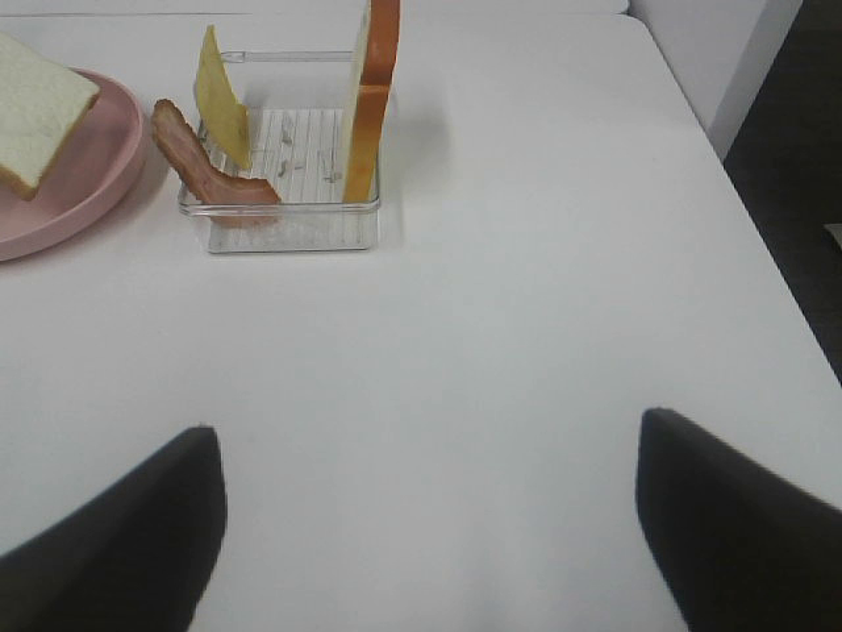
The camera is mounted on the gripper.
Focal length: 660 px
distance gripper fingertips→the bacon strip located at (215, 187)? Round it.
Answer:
About 37 centimeters.
